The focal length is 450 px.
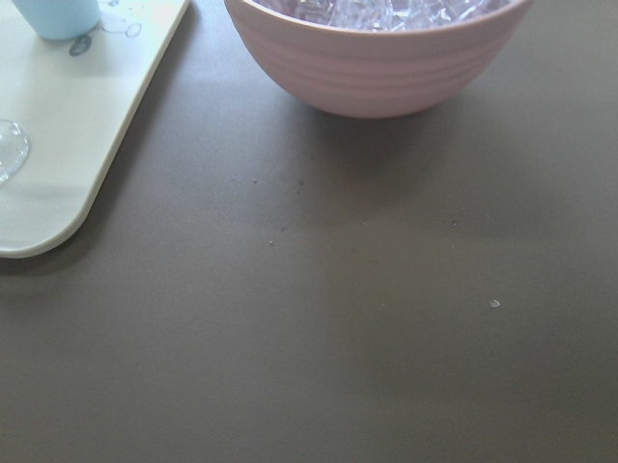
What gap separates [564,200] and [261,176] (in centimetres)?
17.8

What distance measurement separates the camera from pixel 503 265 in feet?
0.79

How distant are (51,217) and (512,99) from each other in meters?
0.30

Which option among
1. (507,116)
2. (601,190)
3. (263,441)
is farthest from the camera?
(507,116)

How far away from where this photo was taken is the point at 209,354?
0.22 meters

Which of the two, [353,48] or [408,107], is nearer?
[353,48]

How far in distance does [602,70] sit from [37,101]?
391mm

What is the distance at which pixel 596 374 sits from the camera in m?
0.21

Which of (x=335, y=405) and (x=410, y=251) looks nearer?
(x=335, y=405)

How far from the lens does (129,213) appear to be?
25.8cm

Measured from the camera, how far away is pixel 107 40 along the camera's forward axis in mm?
331

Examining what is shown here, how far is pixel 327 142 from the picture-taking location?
0.927 ft

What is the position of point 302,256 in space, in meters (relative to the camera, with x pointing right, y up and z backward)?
(-0.004, -0.012, -0.243)

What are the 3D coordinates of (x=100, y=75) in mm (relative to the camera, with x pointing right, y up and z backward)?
(-146, 111, -314)

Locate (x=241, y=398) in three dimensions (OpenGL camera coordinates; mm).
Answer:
(-31, -77, -209)

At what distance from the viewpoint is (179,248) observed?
0.25 meters

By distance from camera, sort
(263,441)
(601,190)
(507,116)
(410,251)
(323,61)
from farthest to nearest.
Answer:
(507,116) → (601,190) → (410,251) → (323,61) → (263,441)

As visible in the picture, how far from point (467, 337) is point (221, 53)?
9.92 inches

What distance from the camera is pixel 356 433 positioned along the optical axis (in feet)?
0.66

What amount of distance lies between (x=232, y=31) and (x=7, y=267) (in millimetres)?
222

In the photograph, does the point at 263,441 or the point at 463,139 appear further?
the point at 463,139

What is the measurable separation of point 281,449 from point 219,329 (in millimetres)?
63

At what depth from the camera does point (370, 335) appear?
8.77 inches
